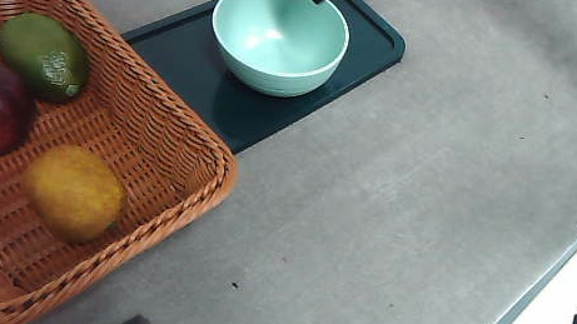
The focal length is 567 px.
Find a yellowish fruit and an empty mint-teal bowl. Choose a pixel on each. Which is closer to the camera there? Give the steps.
Yellowish fruit: at (74, 193), depth ≈ 38.5 cm
Empty mint-teal bowl: at (280, 38), depth ≈ 57.1 cm
Depths: 38.5 < 57.1
Answer: yellowish fruit
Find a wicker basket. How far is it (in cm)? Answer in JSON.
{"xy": [155, 130], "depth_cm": 44.6}
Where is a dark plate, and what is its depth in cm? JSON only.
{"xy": [373, 46], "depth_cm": 59.6}
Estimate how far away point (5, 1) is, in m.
0.484
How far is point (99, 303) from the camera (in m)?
0.402
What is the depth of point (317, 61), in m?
0.553
